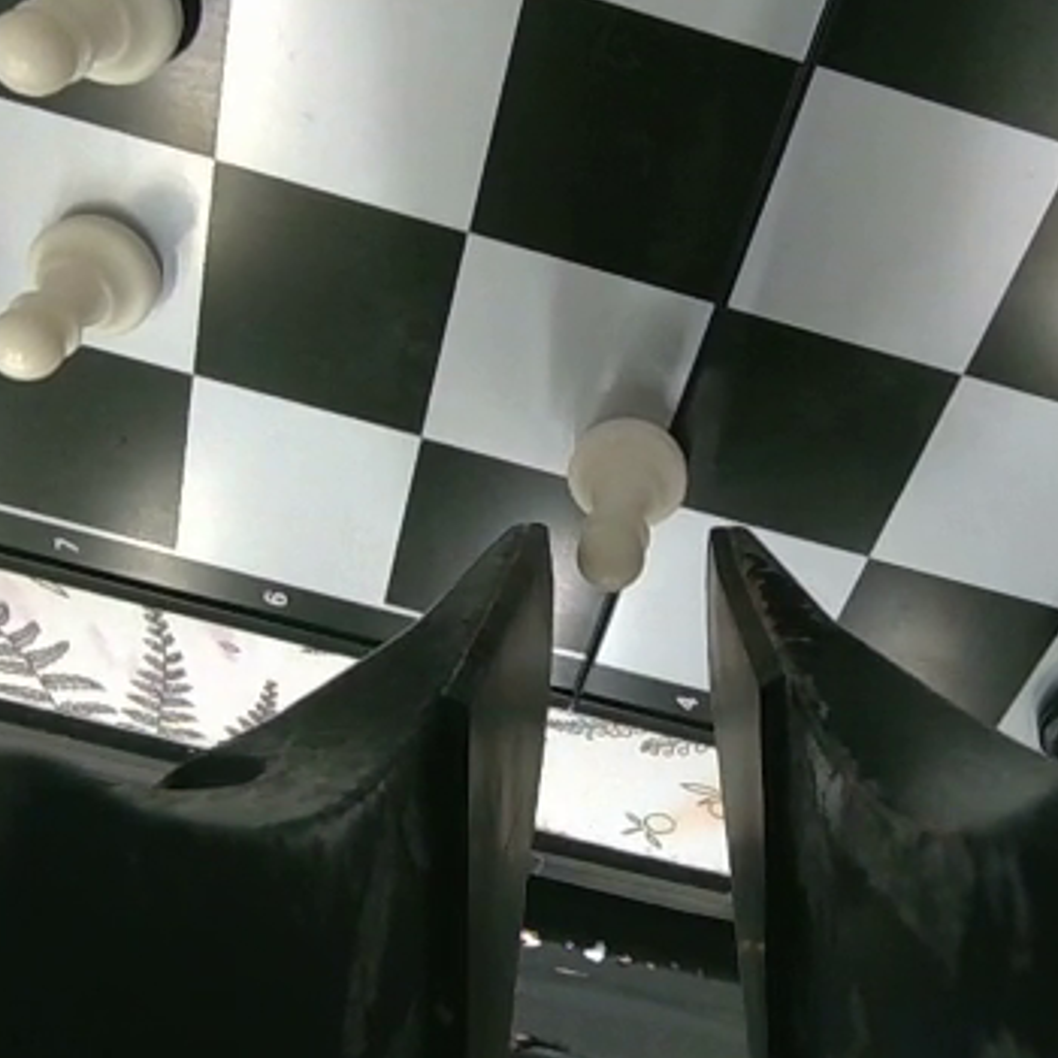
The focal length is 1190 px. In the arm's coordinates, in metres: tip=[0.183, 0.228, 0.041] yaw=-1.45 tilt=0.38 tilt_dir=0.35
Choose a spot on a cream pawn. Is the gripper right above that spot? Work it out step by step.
Cream pawn: at (627, 488)
Where the gripper would land: (620, 562)
Error right in the image ≈ 0.000 m
Error up in the image ≈ 0.007 m
Image right, in the arm's axes = (cos(yaw), sin(yaw)) = (cos(-1.45), sin(-1.45)) = (0.121, -0.993)
Image up, in the arm's axes = (-sin(yaw), cos(yaw)) = (0.993, 0.121)
Move = error right * image right + error up * image up = 0.000 * (0.121, -0.993) + 0.007 * (0.993, 0.121) = (0.007, 0.001) m
Target = tip + move = (0.183, 0.228) + (0.007, 0.001) = (0.190, 0.229) m
Length of the move = sqrt(0.007^2 + 0.001^2) = 0.007 m
Lined up (within 0.02 m)? 0.007 < 0.02, so yes
